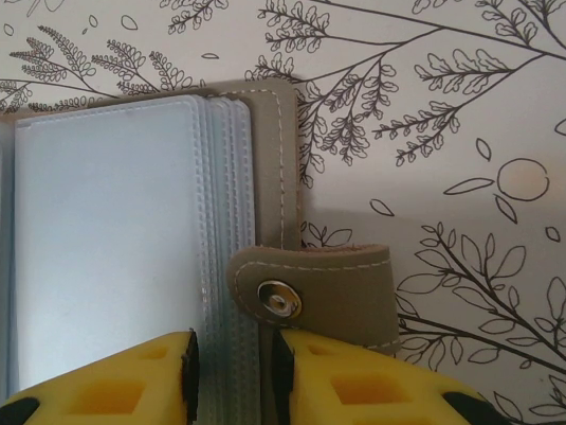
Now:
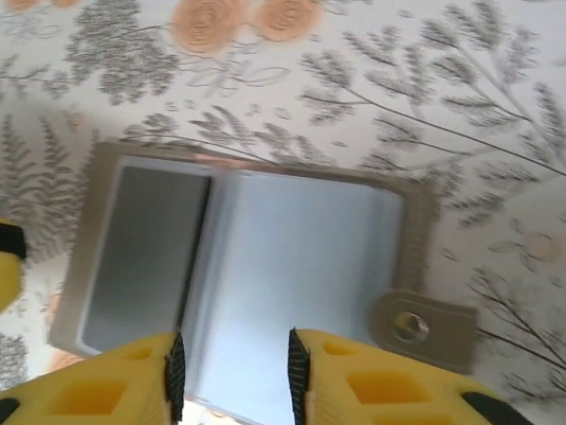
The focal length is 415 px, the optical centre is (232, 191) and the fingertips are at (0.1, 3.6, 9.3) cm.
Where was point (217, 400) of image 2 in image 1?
out of view
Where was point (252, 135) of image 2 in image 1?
[90, 61]
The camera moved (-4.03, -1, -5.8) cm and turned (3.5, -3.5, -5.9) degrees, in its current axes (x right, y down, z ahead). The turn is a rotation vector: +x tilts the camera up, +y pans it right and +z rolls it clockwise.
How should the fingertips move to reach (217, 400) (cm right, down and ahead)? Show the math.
Same point in image 1: out of view, so can't triangulate
Estimated depth ≈ 16.1 cm
Right of the camera = (x − centre x) × depth / focal length = (217 − 232) × 16.1 / 415 = -0.6 cm
Down from the camera = (y − centre y) × depth / focal length = (400 − 191) × 16.1 / 415 = 8.1 cm
From the fingertips = (right, down, depth) − fingertips = (-0.6, 8.1, 16.1) − (0.1, 3.6, 9.3) = (-0.7, 4.5, 6.8) cm
Would the fingertips close on that exact spot? no
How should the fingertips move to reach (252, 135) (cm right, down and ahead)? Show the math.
Same point in image 1: (90, 61)
Lens distortion: small
With the camera's turn undone = (90, 61) rotated by (-3.5, 3.5, 5.9) degrees = (132, 78)
Parallax in x = 132 − 252 = -120 px
Pixels from centre = 132 − 232 = -100 px
Depth = (focal length × move right − pixels from centre × move ahead) / parallax = (415 × (-4.03) − (-100) × (-5.8)) / (-120) = (-1672.45 − 580) / (-120) = -2252.45 / (-120) = 18.8 cm
Right of the camera = (x − centre x) × depth / focal length = (252 − 232) × 18.8 / 415 = 0.9 cm
Down from the camera = (y − centre y) × depth / focal length = (135 − 191) × 18.8 / 415 = -2.5 cm
From the fingertips = (right, down, depth) − fingertips = (0.9, -2.5, 18.8) − (0.1, 3.6, 9.3) = (0.8, -6.1, 9.5) cm
Would the fingertips close on that exact spot? no
